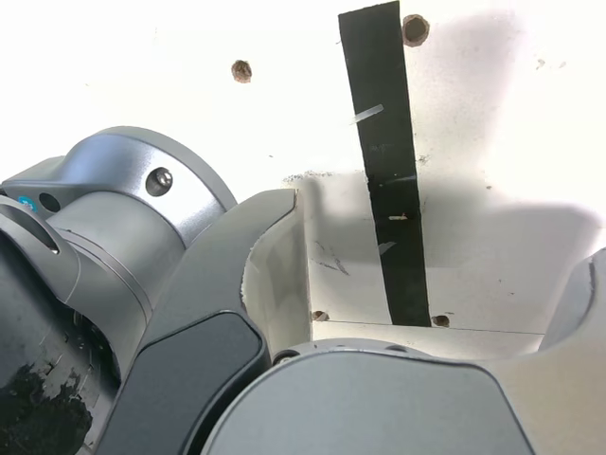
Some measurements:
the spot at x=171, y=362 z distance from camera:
6.7 centimeters
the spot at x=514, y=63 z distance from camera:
11.7 centimeters
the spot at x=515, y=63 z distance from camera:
11.7 centimeters
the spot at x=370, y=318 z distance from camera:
20.3 centimeters
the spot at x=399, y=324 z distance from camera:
20.0 centimeters
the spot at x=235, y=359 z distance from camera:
6.5 centimeters
